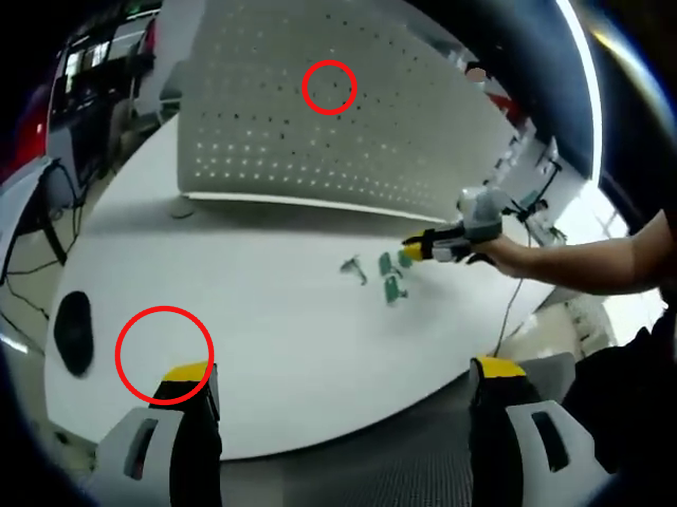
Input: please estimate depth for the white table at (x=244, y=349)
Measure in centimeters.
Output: Approximately 20.9 cm.
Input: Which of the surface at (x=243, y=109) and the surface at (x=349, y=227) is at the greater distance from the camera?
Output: The surface at (x=349, y=227), by depth.
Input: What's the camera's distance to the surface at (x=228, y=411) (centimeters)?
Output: It's 15.8 cm away.
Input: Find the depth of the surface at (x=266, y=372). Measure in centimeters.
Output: Roughly 20.2 cm from the viewpoint.
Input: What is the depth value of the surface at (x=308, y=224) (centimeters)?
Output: Looks like 38.6 cm.
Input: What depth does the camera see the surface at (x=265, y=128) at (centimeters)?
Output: It's about 28.1 cm away.
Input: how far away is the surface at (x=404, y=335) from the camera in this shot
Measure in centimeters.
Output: Its depth is about 29.8 cm.
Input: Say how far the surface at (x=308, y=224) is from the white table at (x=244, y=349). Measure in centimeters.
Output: 24.0 cm
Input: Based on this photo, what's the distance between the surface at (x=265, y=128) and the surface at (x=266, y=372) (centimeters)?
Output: Looks like 32.4 cm.
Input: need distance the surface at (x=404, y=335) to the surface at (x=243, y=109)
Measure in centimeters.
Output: ~39.9 cm
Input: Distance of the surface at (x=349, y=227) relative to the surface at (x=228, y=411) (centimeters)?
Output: About 35.8 cm.
